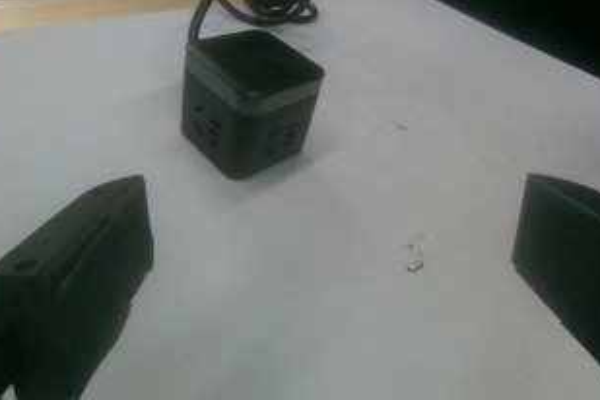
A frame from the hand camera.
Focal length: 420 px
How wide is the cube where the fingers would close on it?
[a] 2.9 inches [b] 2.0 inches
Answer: [a]
